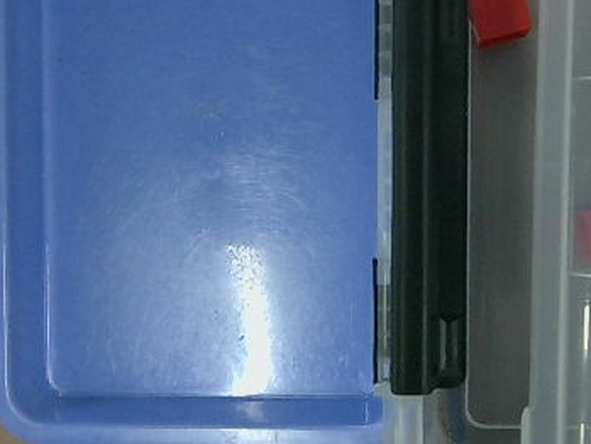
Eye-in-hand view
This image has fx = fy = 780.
Any idea how far the spot at pixel 195,243 is from the spot at pixel 366,363?
A: 29.6 centimetres
B: 19.9 centimetres
C: 13.4 centimetres
D: 9.0 centimetres
C
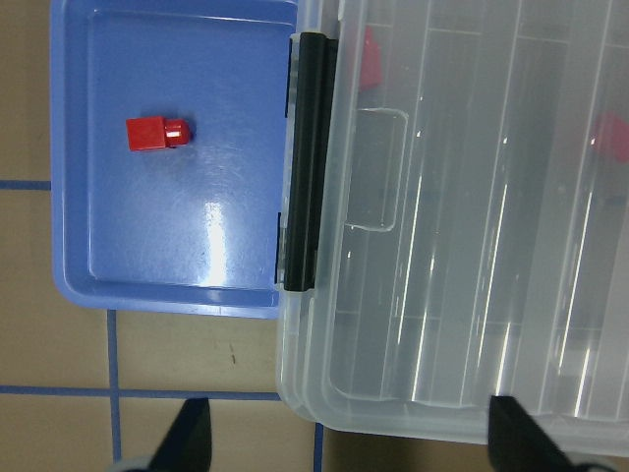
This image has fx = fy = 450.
Any idea how far the spot at pixel 151,143 is from the spot at pixel 201,350?
A: 87.1 centimetres
B: 36.4 centimetres
C: 23.6 centimetres
D: 56.4 centimetres
C
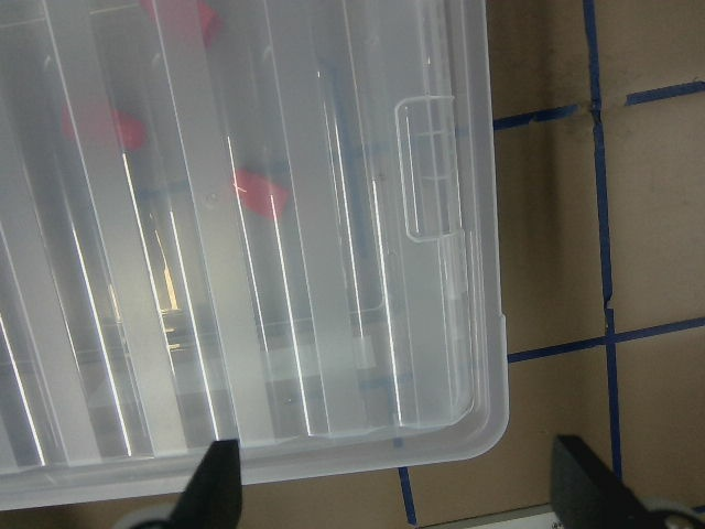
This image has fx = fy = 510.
Any idea how far the spot at pixel 202,21 is from the spot at pixel 261,189?
A: 12.7 centimetres
B: 22.4 centimetres
A
